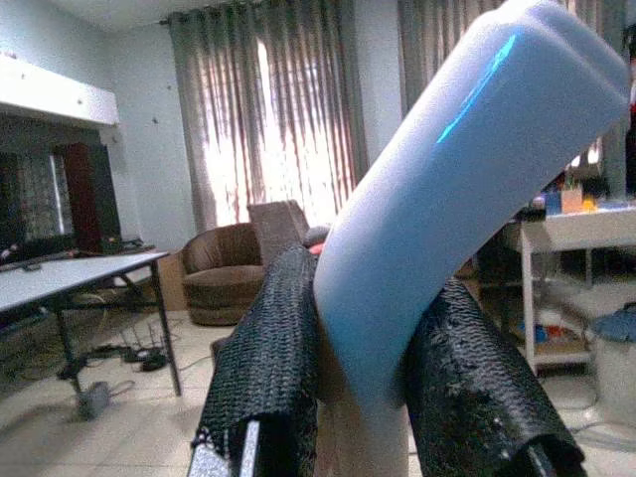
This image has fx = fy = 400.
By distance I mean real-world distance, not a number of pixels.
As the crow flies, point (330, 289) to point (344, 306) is 4 millimetres.
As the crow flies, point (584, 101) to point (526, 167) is 13 millimetres.
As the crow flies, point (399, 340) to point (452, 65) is 48 millimetres.
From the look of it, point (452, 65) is 67 millimetres from the camera.
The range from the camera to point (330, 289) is 73 millimetres.
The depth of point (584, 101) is 62 millimetres.
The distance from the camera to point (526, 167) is 64 millimetres.
